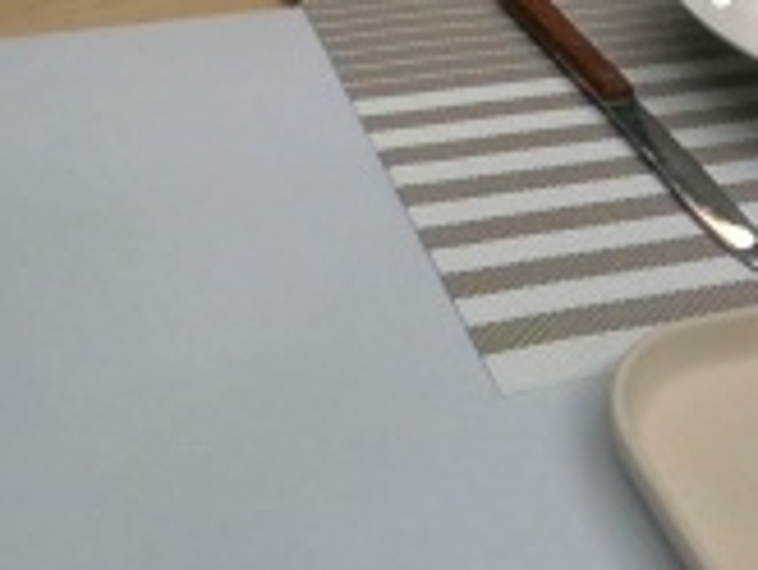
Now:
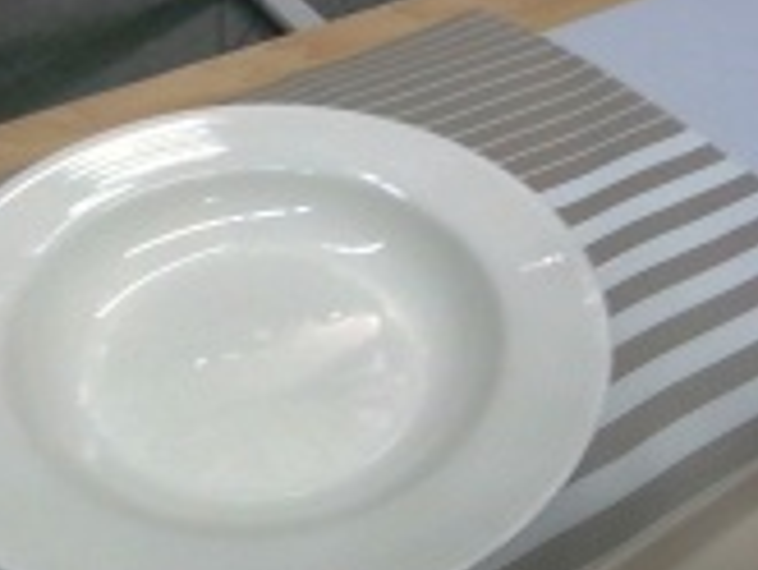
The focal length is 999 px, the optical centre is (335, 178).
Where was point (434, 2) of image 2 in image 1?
out of view
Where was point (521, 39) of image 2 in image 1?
out of view
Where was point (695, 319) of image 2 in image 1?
out of view
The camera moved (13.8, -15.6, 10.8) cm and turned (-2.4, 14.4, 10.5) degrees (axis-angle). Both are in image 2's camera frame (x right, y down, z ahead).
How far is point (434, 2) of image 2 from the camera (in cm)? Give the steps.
Match in image 1: out of view, so can't triangulate
Depth ≈ 57.7 cm
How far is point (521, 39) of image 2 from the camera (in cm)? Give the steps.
Match in image 1: out of view, so can't triangulate
Depth ≈ 50.4 cm
